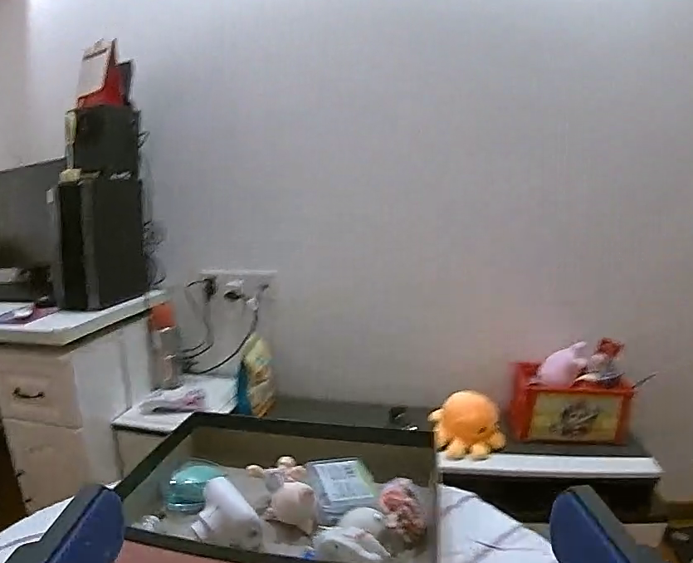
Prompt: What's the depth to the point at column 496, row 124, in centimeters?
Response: 138.1 centimeters

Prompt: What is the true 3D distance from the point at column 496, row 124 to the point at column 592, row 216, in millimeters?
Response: 380 millimeters

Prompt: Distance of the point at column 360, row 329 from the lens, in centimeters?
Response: 151.8 centimeters

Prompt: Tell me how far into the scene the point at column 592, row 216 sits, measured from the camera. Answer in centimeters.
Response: 136.9 centimeters

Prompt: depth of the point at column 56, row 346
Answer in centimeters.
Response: 109.6 centimeters

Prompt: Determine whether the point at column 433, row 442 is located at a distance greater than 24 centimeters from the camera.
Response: yes

